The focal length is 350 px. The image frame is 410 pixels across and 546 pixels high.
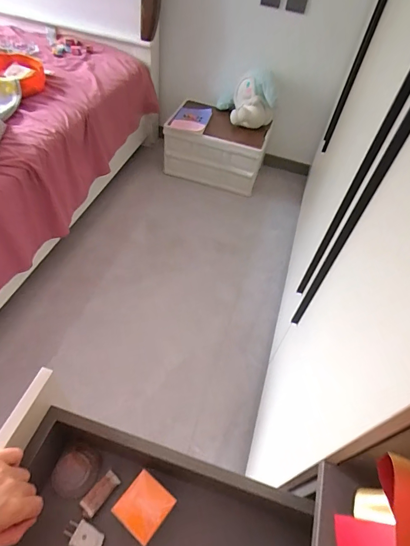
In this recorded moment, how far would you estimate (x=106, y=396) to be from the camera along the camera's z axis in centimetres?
122.6

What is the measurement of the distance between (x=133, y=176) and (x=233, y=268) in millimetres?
689

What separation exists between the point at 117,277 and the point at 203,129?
77.6cm

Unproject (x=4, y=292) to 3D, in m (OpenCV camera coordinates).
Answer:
(-0.657, 0.065, 1.139)

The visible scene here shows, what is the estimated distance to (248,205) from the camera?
1772 millimetres

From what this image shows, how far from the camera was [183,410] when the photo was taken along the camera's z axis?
1207 mm

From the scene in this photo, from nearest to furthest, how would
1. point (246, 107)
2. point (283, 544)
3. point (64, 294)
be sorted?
point (283, 544) → point (64, 294) → point (246, 107)

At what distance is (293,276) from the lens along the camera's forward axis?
4.550 ft

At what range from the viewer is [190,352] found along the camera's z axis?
4.233 ft

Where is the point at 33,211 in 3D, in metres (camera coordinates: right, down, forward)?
(-0.596, -0.214, 1.208)

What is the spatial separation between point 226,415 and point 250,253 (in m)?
0.738

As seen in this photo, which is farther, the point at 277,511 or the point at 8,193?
the point at 8,193

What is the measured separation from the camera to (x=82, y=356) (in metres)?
1.294

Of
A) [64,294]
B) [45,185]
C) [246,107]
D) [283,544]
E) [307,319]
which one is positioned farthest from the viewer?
[246,107]

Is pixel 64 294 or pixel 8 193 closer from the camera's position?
pixel 8 193

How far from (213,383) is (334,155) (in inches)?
37.88

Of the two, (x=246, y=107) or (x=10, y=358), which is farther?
(x=246, y=107)

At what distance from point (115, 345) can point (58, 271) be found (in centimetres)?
37.6

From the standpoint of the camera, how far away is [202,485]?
54.2cm

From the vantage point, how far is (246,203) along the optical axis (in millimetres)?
1779

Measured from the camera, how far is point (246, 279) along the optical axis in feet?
4.862

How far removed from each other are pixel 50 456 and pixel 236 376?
808 mm

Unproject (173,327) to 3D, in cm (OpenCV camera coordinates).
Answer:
(-12.2, 20.9, 134.1)
